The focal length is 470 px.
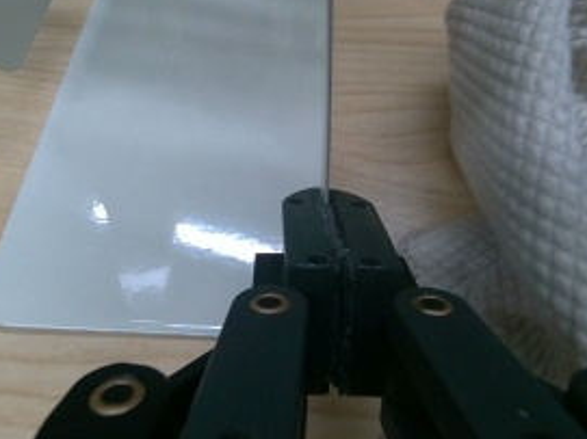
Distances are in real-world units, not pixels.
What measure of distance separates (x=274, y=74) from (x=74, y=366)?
101 mm

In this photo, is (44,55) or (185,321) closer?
(185,321)

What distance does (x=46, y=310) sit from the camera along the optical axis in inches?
4.59

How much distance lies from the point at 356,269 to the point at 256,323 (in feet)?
0.061

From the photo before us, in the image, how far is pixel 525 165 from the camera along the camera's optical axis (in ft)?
0.301

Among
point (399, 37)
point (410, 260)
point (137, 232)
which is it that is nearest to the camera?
point (410, 260)

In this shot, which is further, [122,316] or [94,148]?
[94,148]

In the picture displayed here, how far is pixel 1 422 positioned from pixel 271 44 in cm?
13.0

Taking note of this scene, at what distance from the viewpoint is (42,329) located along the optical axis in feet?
0.376

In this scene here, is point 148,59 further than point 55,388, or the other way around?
point 148,59

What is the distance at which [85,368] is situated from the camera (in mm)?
109

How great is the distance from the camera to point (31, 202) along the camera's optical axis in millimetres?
133

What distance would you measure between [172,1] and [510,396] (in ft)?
0.554

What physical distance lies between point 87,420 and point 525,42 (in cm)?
9.8

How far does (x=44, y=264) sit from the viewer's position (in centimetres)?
12.3

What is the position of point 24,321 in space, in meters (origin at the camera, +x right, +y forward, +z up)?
(-0.067, 0.116, -0.025)

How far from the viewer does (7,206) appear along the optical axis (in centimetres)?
13.3

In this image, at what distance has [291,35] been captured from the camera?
0.516 feet

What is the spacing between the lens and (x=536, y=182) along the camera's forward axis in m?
0.091

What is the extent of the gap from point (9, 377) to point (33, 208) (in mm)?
47

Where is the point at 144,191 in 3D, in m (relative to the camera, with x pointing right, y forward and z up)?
(-0.042, 0.132, 0.008)

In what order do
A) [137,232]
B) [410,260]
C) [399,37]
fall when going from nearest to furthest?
[410,260], [137,232], [399,37]

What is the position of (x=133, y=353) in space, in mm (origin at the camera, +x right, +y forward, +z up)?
(-37, 110, -31)
